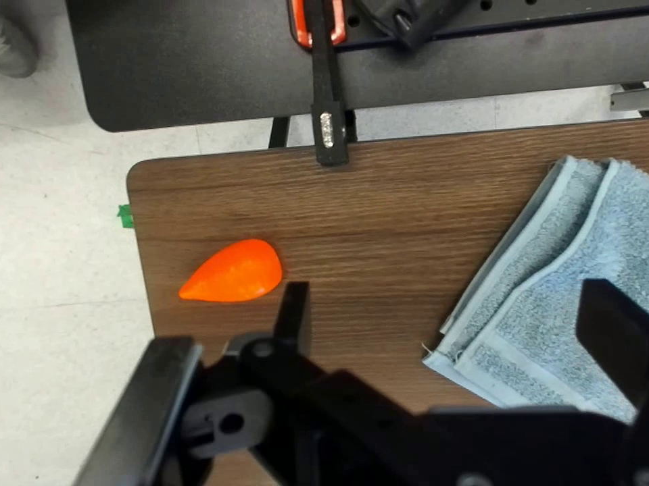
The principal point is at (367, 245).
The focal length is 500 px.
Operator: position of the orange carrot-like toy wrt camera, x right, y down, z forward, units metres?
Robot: (-0.087, 0.018, 0.337)
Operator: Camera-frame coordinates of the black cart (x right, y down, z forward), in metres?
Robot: (-0.114, -0.120, 0.348)
